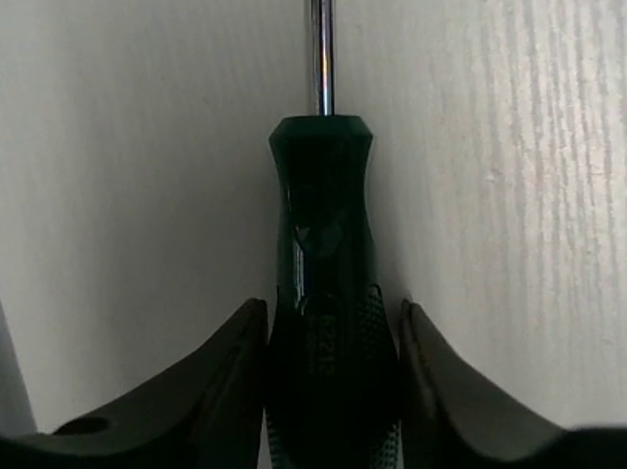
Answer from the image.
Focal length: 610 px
The z-distance from the camera to the spot at pixel x=54, y=359 is 16.4 cm.
The spot at pixel x=346, y=257 and the spot at pixel x=497, y=71 are 5.5 cm apart.
Given the spot at pixel x=346, y=257 and the spot at pixel x=127, y=259, the farther one from the lens is the spot at pixel x=127, y=259.
The z-distance from the camera to the spot at pixel x=169, y=451 is 6.8 cm.
The camera sees the spot at pixel x=113, y=116 at a depth of 14.9 cm.
